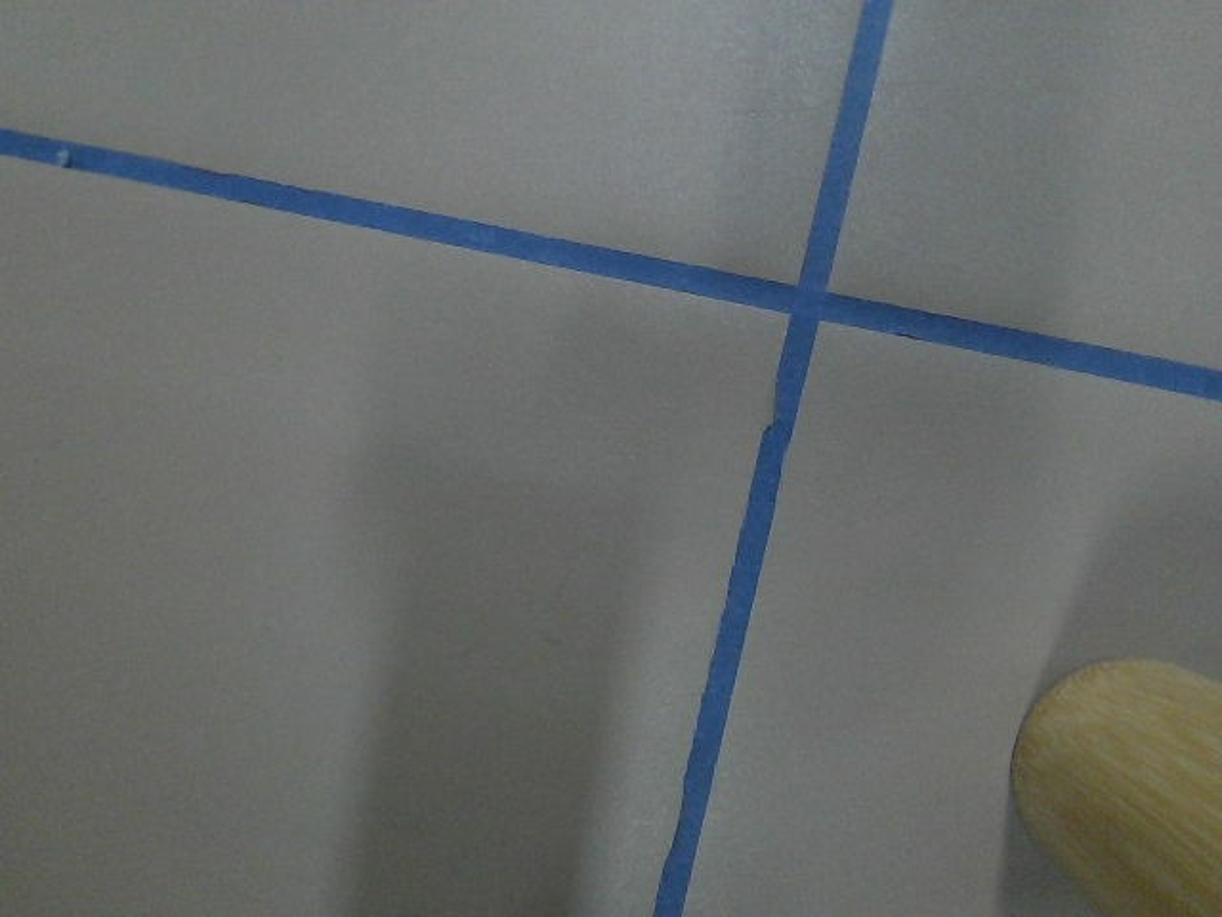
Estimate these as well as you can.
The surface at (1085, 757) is 4.3 centimeters above the work surface.
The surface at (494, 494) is 0.0 centimeters above the work surface.
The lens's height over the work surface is 31.9 centimeters.
